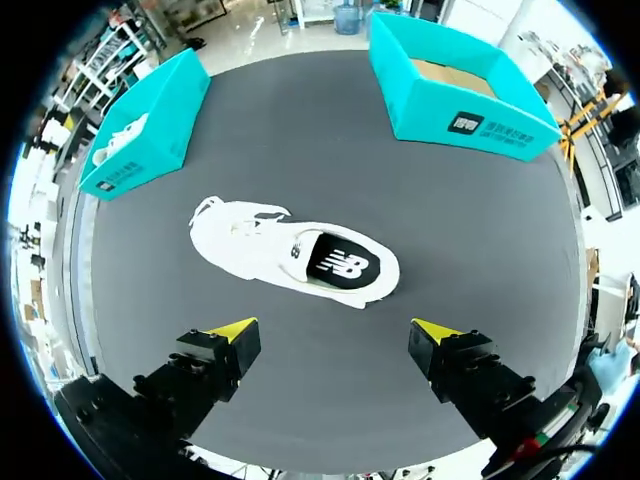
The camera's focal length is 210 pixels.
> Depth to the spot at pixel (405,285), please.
about 11.4 inches
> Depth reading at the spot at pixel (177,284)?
about 11.6 inches
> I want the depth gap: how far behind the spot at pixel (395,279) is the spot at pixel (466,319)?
about 2.1 inches
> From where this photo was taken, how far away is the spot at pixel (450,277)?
about 11.4 inches
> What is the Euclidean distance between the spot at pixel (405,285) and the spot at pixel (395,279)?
about 2.9 inches
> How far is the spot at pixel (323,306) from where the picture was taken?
about 11.3 inches
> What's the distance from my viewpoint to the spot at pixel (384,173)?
about 12.3 inches
